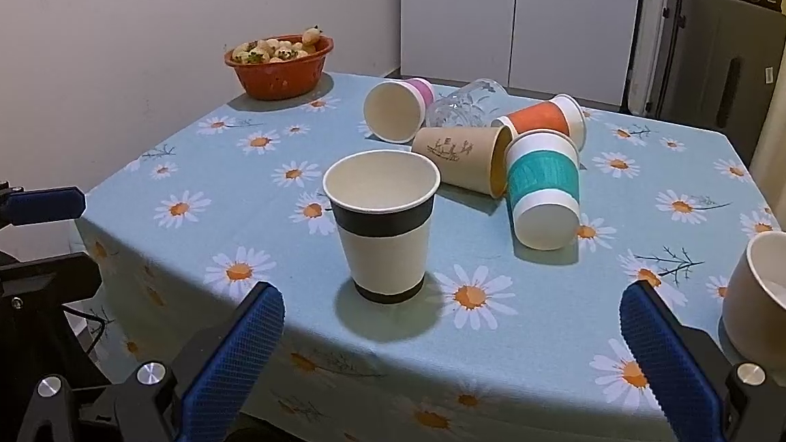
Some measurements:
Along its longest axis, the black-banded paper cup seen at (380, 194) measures 4.1 in.
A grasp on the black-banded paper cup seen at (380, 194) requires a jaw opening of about 2.4 in.
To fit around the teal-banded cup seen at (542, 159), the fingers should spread 2.4 in.
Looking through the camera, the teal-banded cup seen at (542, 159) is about 13.8 in away.
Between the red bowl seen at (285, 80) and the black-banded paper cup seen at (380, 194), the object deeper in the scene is the red bowl.
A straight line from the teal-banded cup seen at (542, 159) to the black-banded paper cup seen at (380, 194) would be 5.7 in long.
